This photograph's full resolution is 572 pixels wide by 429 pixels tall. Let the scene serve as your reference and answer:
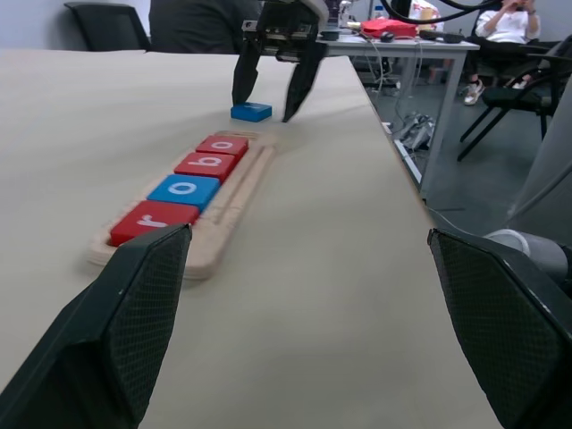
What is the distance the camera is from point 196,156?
0.673 feet

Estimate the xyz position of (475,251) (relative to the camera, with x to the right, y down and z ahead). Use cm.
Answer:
(4.2, 0.6, 7.5)

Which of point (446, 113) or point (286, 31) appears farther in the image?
point (446, 113)

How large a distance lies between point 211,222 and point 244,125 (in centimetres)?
15.9

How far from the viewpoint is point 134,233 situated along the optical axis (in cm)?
13.4

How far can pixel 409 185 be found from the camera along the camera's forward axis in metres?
0.218

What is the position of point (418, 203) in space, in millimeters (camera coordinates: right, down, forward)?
(78, -10, 197)

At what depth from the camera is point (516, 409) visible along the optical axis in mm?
60

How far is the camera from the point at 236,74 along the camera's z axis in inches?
12.33

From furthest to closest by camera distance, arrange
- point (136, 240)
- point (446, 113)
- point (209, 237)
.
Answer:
point (446, 113) > point (209, 237) > point (136, 240)

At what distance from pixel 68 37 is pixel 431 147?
1.239 meters

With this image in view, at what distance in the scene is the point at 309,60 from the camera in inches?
10.85

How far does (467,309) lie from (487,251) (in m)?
0.014

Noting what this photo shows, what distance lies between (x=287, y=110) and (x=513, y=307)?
0.261 m

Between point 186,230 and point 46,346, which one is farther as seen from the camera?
point 186,230

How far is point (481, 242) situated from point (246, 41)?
0.292 m

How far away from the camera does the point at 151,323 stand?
0.068 m

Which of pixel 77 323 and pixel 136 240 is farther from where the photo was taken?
pixel 136 240

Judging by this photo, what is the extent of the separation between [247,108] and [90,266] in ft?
0.668

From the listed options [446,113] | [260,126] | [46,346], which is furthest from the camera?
[446,113]

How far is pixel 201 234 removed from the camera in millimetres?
144

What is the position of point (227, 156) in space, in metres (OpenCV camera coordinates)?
(-0.031, -0.038, 0.207)

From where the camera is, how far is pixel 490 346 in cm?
6.9
